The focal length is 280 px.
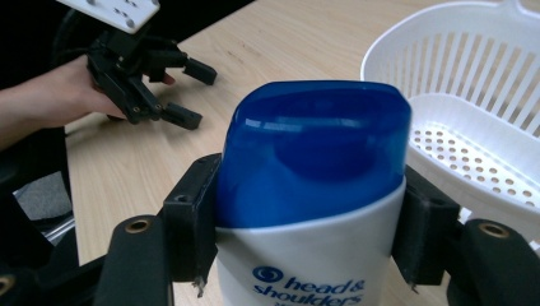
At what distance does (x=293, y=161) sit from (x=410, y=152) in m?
0.077

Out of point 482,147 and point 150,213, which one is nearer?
point 482,147

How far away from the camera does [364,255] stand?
76mm

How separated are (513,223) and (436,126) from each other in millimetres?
151

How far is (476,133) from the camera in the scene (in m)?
0.217

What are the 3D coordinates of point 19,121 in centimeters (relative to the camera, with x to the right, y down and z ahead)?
(-26.7, -3.3, 29.4)

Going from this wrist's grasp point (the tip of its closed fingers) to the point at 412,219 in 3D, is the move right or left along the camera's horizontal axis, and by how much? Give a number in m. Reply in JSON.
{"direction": "right", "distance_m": 0.030}

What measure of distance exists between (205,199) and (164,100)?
339mm

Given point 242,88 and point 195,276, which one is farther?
point 242,88

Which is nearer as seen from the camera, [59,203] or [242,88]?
[242,88]

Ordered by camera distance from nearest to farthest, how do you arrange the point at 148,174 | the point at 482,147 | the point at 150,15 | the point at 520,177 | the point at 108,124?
the point at 520,177, the point at 482,147, the point at 150,15, the point at 148,174, the point at 108,124

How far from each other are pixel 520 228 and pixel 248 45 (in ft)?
1.256

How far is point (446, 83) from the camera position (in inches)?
8.50

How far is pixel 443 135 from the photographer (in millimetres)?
231

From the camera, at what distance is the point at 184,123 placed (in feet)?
1.001

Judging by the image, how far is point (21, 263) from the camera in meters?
0.373

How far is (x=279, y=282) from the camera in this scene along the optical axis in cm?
7.9

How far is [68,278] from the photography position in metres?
0.062

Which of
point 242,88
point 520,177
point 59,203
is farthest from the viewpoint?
point 59,203

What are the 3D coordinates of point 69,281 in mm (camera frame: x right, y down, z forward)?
(-45, 29, 62)

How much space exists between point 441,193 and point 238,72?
336 mm

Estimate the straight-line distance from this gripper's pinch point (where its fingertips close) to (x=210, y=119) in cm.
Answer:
23.6

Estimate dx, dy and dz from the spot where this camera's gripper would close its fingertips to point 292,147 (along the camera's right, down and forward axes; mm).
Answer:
(-3, -8, -44)

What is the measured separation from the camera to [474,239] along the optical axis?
61mm

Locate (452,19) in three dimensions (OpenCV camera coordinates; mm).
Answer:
(119, -87, 179)

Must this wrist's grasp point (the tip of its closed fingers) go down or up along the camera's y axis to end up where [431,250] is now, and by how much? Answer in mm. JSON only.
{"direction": "down", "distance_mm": 19}

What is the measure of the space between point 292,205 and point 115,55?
29.5 centimetres
